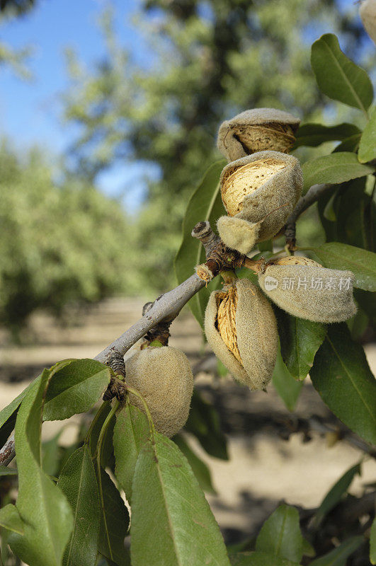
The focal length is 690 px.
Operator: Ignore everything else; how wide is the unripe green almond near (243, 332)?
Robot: It measures about 26 millimeters.
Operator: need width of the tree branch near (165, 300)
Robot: Close to 9 millimeters.
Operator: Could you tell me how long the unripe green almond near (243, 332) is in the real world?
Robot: around 39 millimeters
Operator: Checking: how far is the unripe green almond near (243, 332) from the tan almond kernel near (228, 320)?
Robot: It comes to 11 millimeters.
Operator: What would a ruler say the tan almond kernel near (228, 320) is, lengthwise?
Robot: Looks like 28 millimeters.
